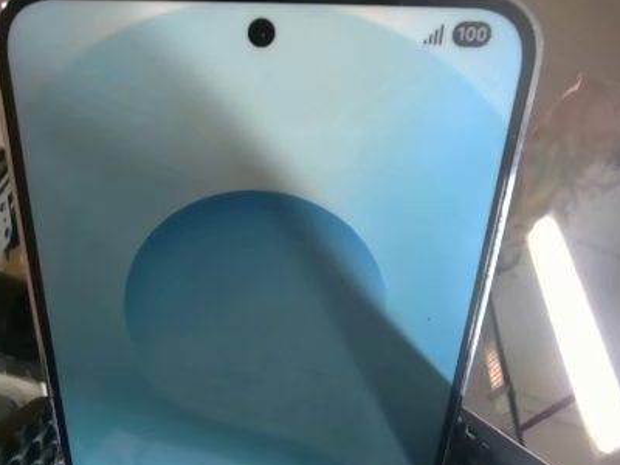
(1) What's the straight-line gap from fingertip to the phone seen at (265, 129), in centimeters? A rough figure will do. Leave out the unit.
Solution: 6
